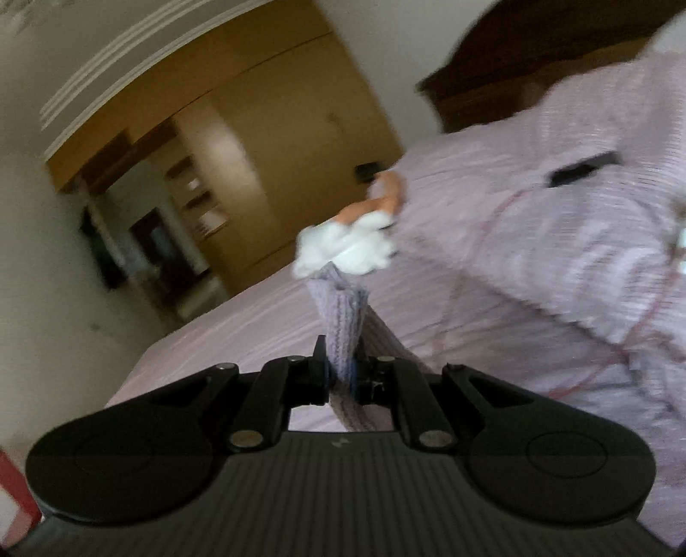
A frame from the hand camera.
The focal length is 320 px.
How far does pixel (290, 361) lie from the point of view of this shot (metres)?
0.10 metres.
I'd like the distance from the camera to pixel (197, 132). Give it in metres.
2.42 metres.
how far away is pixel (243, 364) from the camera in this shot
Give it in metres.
0.79 metres.
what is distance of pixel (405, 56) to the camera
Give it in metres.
1.76 metres.
